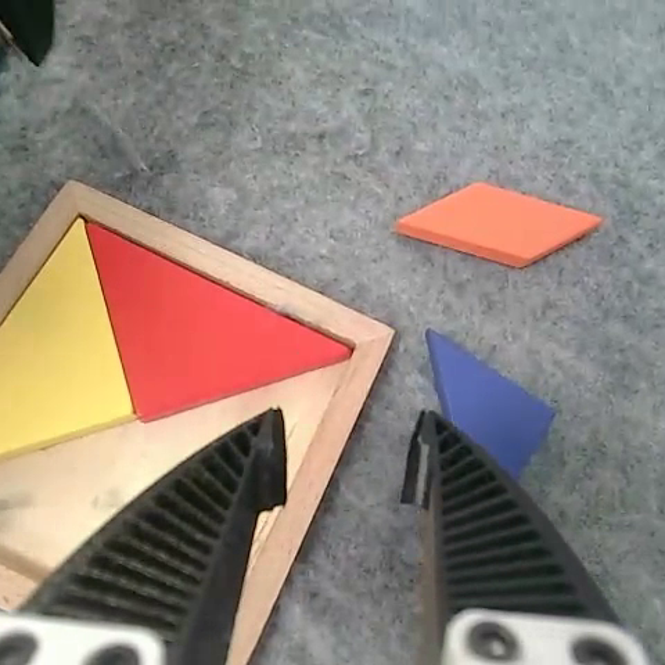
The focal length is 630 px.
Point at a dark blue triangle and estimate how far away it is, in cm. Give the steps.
Position in the image: (498, 414)
Edges: (433, 371), (539, 447)
Size in pixels = sqrt((539 - 433)^2 + (447 - 371)^2) = 130 px
True size: about 4.0 cm
Distance = focal length * true size / size in pixels = 630 * 4.0 / 130 = 19.4 cm
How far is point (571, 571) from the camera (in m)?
0.087
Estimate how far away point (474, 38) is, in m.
0.261
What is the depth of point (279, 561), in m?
0.187
